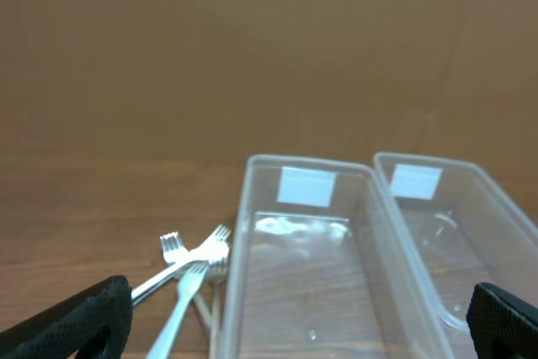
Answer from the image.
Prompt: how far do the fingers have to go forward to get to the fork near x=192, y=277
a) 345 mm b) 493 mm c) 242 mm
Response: c

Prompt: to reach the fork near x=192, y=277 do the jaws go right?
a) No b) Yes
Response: a

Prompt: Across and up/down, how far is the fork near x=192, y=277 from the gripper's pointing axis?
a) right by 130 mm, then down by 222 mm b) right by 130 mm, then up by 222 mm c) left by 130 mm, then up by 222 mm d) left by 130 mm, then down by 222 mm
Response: d

